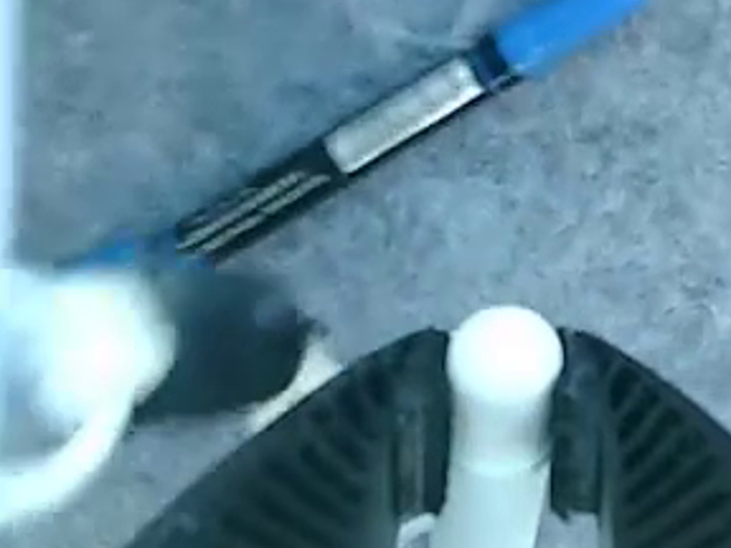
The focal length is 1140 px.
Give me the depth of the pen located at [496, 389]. Around 12.3 centimeters.
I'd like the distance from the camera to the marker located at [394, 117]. Around 19.7 centimeters.
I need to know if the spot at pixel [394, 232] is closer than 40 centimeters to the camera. Yes.
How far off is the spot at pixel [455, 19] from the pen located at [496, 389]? Around 9.0 centimeters.
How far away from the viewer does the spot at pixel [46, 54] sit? Around 21.3 centimeters.
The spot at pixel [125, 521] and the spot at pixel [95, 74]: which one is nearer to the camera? The spot at pixel [95, 74].
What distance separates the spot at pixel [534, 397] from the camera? Around 12.3 centimeters.
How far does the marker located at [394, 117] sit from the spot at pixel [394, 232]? Around 2.6 centimeters.
